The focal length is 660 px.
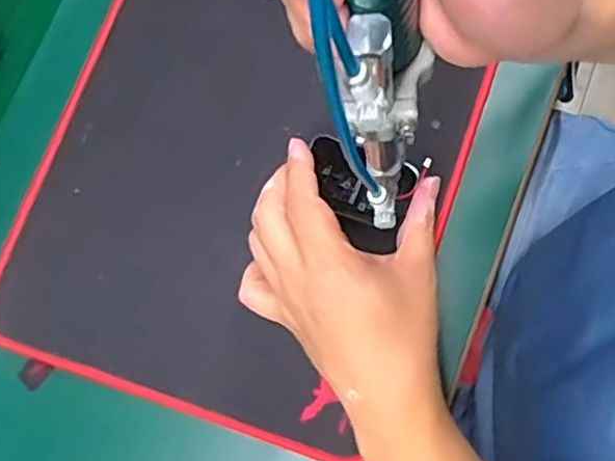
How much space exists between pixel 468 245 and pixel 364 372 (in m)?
0.129

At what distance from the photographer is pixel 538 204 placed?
55.4 cm

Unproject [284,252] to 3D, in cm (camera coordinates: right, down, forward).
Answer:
(-1.2, 1.3, 37.4)

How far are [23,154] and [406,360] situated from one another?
0.294 m

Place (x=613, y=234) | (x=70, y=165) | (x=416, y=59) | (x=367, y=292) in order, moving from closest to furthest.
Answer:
(x=416, y=59)
(x=367, y=292)
(x=613, y=234)
(x=70, y=165)

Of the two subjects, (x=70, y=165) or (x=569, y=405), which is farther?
(x=70, y=165)

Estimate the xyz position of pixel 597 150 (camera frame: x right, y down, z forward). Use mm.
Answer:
(246, -68, 536)

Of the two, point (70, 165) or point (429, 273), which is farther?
point (70, 165)

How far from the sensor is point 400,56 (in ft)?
0.810

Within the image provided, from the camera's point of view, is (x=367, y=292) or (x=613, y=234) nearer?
(x=367, y=292)

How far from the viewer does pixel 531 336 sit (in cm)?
44.4

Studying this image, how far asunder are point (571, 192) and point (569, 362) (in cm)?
21.0

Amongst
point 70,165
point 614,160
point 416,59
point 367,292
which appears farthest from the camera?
point 614,160

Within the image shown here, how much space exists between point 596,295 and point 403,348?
125mm

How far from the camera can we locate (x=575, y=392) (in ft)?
1.155

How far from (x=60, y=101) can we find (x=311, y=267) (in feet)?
0.737

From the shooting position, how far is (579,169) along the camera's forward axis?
0.535m

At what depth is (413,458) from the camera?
348 millimetres

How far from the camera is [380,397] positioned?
0.355 m

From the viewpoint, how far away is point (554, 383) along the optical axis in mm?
387

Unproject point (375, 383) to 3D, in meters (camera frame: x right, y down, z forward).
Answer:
(0.037, 0.082, 0.355)

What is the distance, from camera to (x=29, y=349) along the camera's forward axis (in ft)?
1.433

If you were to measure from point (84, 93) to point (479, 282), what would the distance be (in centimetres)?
29.2
